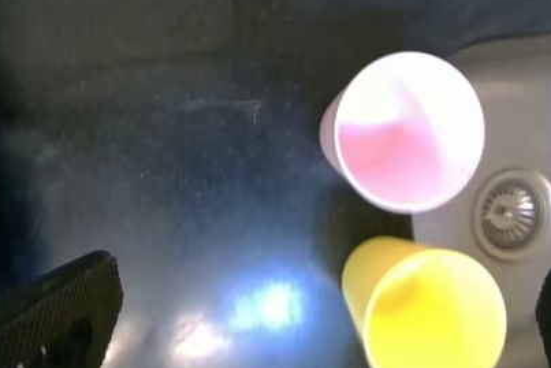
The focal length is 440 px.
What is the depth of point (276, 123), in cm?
28.7
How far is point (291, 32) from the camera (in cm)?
28.9
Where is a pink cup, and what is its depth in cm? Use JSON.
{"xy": [402, 122], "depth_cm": 29.3}
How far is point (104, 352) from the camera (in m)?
0.10
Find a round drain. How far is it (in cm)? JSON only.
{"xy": [517, 201], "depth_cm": 33.3}
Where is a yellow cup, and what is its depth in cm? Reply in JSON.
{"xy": [420, 293], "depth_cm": 28.5}
